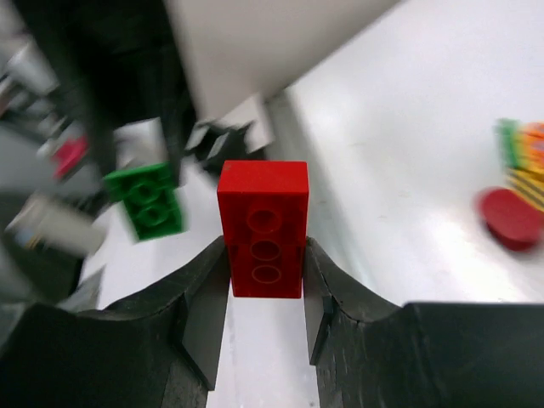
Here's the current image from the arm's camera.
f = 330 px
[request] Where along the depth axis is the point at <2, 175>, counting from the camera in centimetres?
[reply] 246.7 cm
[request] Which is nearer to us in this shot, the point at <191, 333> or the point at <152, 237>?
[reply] the point at <191, 333>
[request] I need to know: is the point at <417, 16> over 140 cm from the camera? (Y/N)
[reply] N
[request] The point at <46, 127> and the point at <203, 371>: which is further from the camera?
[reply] the point at <46, 127>
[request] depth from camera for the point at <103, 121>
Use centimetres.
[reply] 19.8 cm
